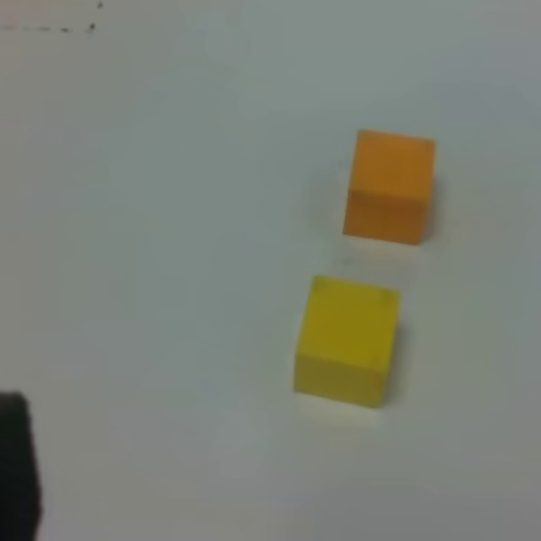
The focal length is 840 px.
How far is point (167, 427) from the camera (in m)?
0.374
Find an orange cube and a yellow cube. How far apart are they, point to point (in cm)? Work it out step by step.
Orange cube: at (391, 178), depth: about 41.8 cm
Yellow cube: at (348, 333), depth: about 36.4 cm
Gap in the image plane: about 7.4 cm
Depth gap = 41.8 - 36.4 = 5.4 cm
Total distance = sqrt(gap in the image plane^2 + depth gap^2) = sqrt(7.4^2 + 5.4^2) = 9.2 cm
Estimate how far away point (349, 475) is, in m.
0.362
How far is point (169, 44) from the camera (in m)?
0.543
